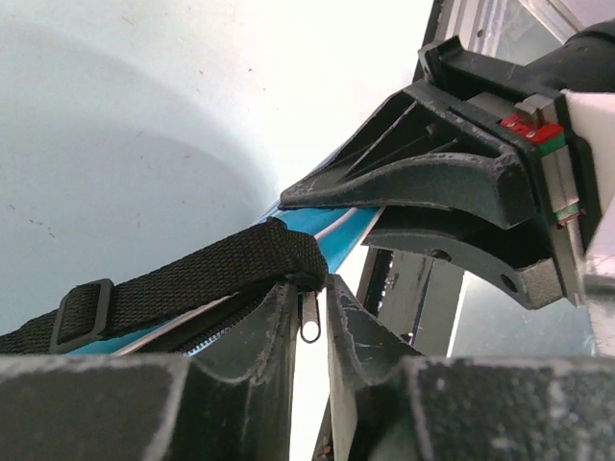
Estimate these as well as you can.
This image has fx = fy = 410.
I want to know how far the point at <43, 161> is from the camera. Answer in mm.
Looks like 306 mm.
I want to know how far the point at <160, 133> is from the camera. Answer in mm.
The point at <160, 133> sits about 346 mm away.
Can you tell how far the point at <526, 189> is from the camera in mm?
It's 113 mm away.
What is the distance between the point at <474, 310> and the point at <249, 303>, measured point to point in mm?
Roughly 462 mm.
